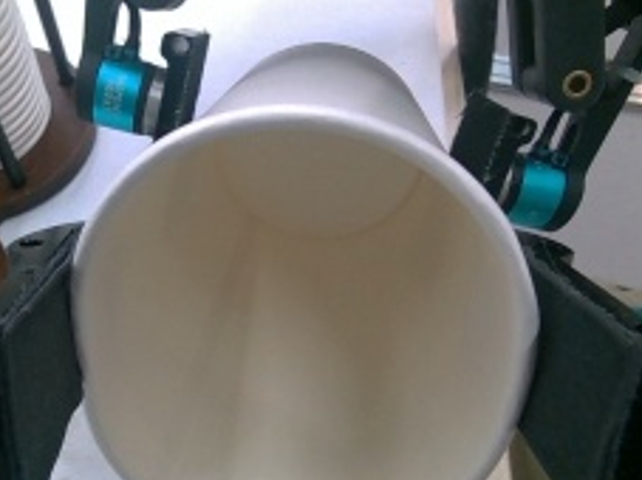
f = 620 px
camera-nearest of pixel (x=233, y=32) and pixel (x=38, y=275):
pixel (x=38, y=275)
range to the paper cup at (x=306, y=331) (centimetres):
14.0
